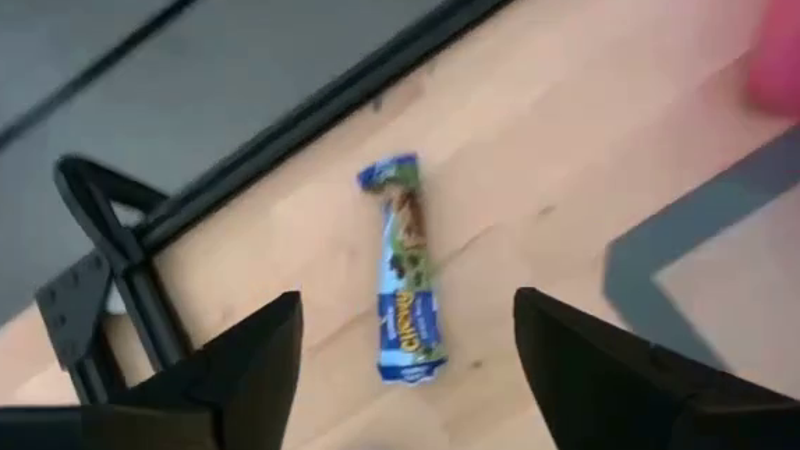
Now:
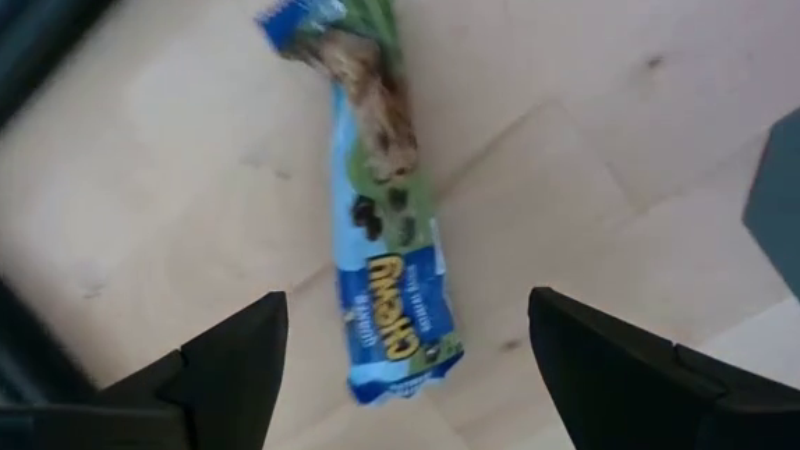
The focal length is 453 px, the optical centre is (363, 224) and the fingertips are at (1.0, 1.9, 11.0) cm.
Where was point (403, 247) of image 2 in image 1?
[415, 287]
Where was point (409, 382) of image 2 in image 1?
[412, 369]
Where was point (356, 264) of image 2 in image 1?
[389, 290]
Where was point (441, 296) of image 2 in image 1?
[434, 324]
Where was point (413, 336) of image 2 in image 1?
[417, 339]
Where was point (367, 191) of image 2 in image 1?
[398, 252]
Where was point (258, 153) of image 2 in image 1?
[340, 243]
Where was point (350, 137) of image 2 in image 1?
[393, 226]
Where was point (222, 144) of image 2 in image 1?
[321, 237]
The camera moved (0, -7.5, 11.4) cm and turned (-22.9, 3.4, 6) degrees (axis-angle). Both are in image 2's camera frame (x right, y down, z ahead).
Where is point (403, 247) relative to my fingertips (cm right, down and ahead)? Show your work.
Same point in image 1: (415, 287)
Lens distortion: small
Corrected for the turn = (415, 287) rotated by (22.9, -3.4, -6) degrees = (385, 99)
Parallax in y = 99 - 247 = -148 px
Pixels from centre = 99 - 224 = -125 px
Depth = (focal length · move down - pixels from centre · move ahead) / parallax = (453 · (-7.5) - (-125) · 11.4) / (-148) = (-3397.5 - (-1425)) / (-148) = -1972.5 / (-148) = 13.3 cm
Right of the camera = (x - centre x) · depth / focal length = (403 - 363) · 13.3 / 453 = 1.2 cm
Down from the camera = (y - centre y) · depth / focal length = (247 - 224) · 13.3 / 453 = 0.7 cm
Offset = (right, down, depth) - fingertips = (1.2, 0.7, 13.3) - (1.0, 1.9, 11.0) = (0.2, -1.2, 2.3) cm
Is that point where the fingertips would close? no
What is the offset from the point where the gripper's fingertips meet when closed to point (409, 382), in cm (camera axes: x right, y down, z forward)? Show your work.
Same point in image 1: (412, 369)
Lens distortion: small
Corrected for the turn = (412, 369) rotated by (22.9, -3.4, -6) degrees = (388, 179)
Parallax in y = 179 - 382 = -203 px
Pixels from centre = 179 - 224 = -45 px
Depth = (focal length · move down - pixels from centre · move ahead) / parallax = (453 · (-7.5) - (-45) · 11.4) / (-203) = (-3397.5 - (-513)) / (-203) = -2884.5 / (-203) = 14.2 cm
Right of the camera = (x - centre x) · depth / focal length = (409 - 363) · 14.2 / 453 = 1.4 cm
Down from the camera = (y - centre y) · depth / focal length = (382 - 224) · 14.2 / 453 = 5.0 cm
Offset = (right, down, depth) - fingertips = (1.4, 5.0, 14.2) - (1.0, 1.9, 11.0) = (0.4, 3.1, 3.2) cm
Is that point where the fingertips would close? no
